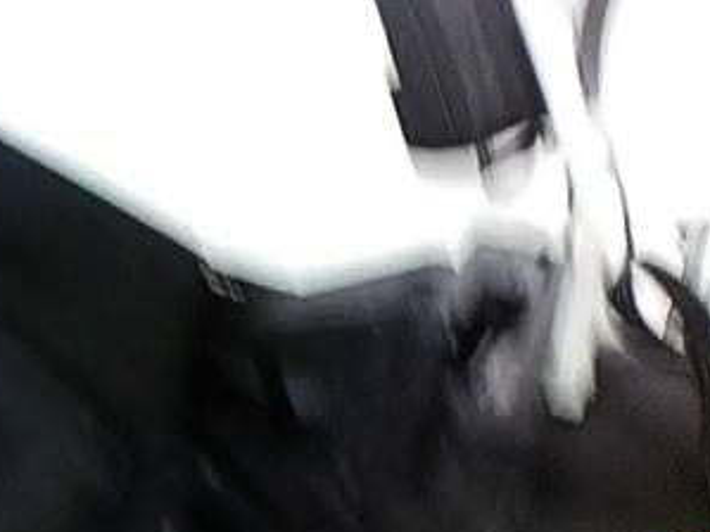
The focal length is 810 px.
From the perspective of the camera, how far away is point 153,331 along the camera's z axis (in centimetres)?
20.0

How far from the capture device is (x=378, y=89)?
43.4cm

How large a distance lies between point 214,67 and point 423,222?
13.3 cm

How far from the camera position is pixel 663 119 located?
1.920 feet

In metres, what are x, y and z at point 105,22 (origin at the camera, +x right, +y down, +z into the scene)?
(-0.107, -0.110, 0.336)

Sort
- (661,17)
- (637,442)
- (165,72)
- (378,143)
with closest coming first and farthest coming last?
1. (637,442)
2. (165,72)
3. (378,143)
4. (661,17)

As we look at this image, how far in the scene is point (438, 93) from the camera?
139 mm

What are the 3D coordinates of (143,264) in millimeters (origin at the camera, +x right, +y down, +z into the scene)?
(-53, 0, 200)

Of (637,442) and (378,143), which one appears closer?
(637,442)

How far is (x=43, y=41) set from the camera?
314 millimetres

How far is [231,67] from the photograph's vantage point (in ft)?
1.23

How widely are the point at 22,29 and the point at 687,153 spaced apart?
487mm

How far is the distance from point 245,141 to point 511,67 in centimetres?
23.9

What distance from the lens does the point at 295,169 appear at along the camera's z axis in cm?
37.8

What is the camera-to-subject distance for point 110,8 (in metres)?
0.34

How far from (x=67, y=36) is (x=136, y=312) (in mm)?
178

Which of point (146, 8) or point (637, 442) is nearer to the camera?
point (637, 442)

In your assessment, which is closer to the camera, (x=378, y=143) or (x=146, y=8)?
(x=146, y=8)

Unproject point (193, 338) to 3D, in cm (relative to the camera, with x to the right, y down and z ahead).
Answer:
(-4.0, 1.8, 19.7)

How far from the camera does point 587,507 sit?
148 mm

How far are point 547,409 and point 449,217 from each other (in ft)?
0.95

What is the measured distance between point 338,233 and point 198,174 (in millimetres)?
75

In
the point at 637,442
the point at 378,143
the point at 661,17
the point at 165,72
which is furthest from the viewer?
the point at 661,17
